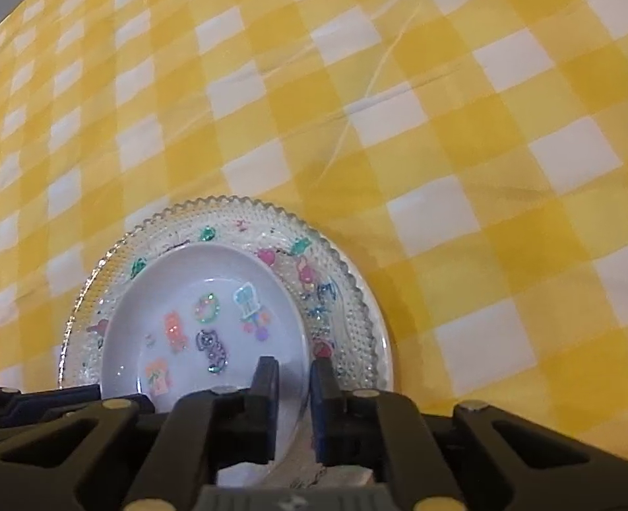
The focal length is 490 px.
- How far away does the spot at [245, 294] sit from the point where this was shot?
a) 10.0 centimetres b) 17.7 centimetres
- b
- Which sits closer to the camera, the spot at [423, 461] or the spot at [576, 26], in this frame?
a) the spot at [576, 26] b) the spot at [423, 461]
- b
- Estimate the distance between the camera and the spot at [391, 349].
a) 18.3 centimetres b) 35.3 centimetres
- a
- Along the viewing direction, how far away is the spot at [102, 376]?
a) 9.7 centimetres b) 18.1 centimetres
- b
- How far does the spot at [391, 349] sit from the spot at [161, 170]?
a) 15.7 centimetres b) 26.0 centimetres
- a
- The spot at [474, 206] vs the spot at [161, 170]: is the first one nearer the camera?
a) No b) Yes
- b
